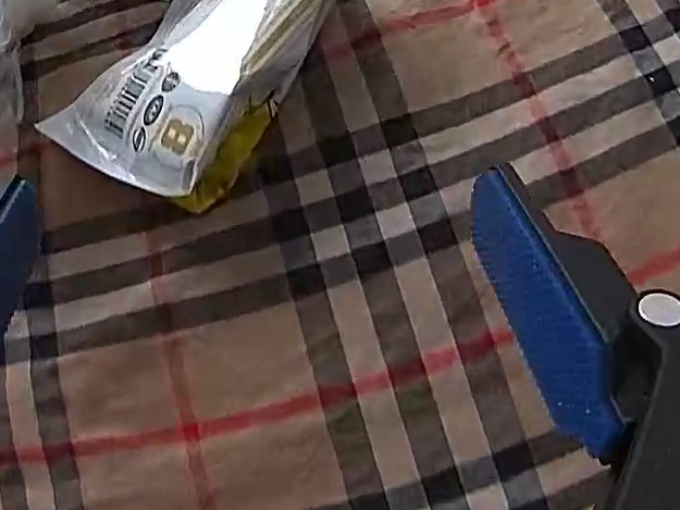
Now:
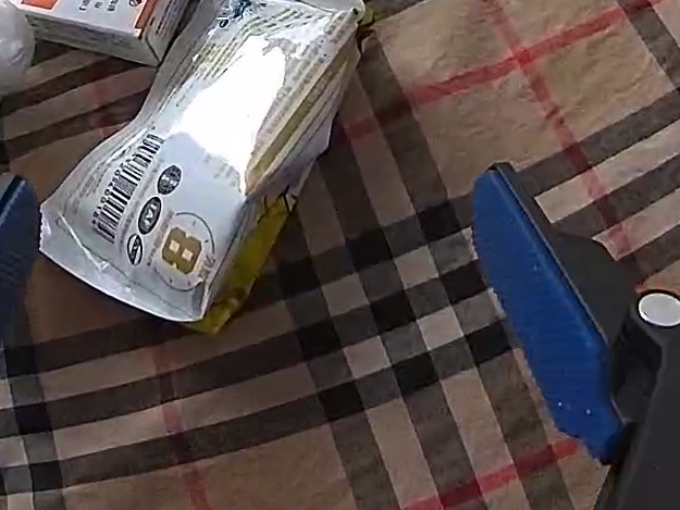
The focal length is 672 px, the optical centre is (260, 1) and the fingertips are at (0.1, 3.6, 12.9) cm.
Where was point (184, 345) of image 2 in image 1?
[174, 229]
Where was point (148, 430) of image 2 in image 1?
[137, 302]
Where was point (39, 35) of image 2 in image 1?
out of view
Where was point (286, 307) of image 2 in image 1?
[264, 195]
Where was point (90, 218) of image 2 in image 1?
[104, 117]
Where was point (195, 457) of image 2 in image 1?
[176, 327]
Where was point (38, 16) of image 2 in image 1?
out of view
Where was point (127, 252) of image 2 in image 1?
[132, 142]
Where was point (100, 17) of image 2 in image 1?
out of view
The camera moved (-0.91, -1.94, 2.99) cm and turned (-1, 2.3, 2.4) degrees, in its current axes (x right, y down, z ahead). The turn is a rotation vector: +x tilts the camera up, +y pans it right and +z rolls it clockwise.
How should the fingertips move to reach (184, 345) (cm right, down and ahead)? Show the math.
In image 1: (174, 229)
Lens distortion: too large to triangulate
Depth by eye ≈ 13.1 cm
Right of the camera ≈ -1.7 cm
Down from the camera ≈ 7.4 cm
Offset = (right, down, depth) - fingertips = (-1.7, 7.4, 13.1) - (0.1, 3.6, 12.9) = (-1.8, 3.8, 0.2) cm
Between the fingers? no
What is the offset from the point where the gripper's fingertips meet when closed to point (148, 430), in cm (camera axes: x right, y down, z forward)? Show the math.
In image 1: (137, 302)
Lens distortion: too large to triangulate
Depth by eye ≈ 12.1 cm
Right of the camera ≈ -2.4 cm
Down from the camera ≈ 9.2 cm
Offset = (right, down, depth) - fingertips = (-2.4, 9.2, 12.1) - (0.1, 3.6, 12.9) = (-2.5, 5.6, -0.8) cm
Between the fingers? no
